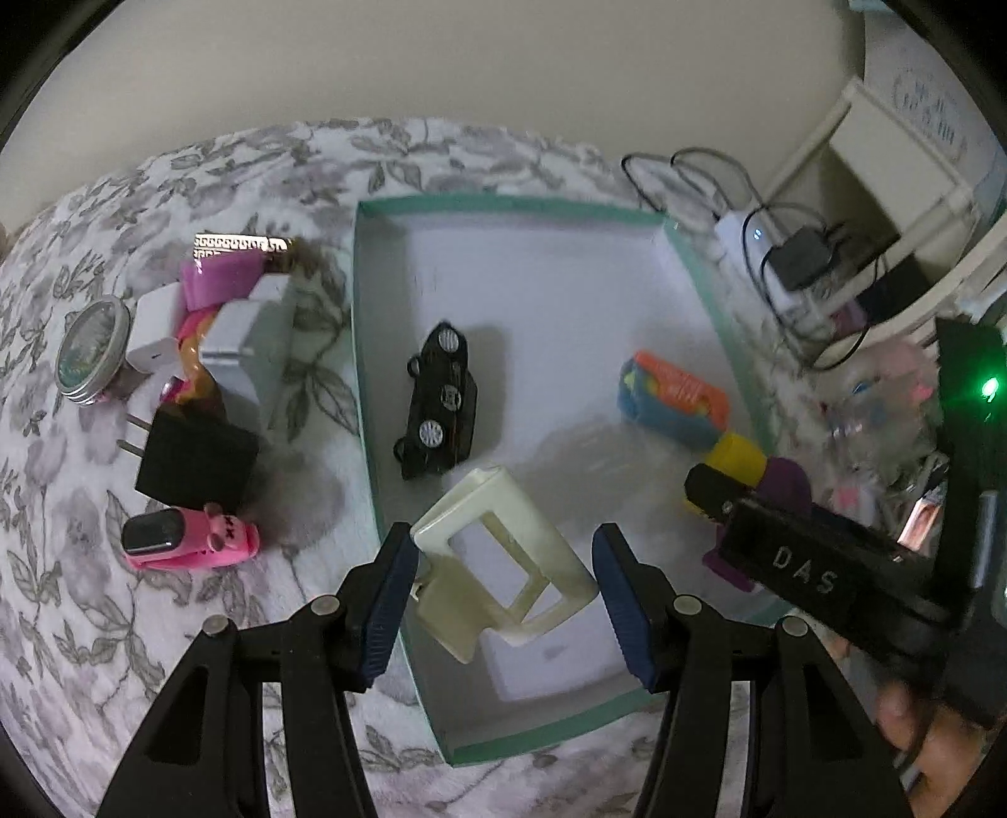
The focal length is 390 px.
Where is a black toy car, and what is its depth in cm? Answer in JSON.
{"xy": [440, 403], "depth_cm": 15.6}
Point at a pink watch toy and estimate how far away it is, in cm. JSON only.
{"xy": [188, 537], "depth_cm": 10.4}
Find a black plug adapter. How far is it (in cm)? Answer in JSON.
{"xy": [194, 459], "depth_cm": 11.7}
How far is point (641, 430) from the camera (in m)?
0.211
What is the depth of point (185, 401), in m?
0.128
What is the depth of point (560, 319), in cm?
22.3
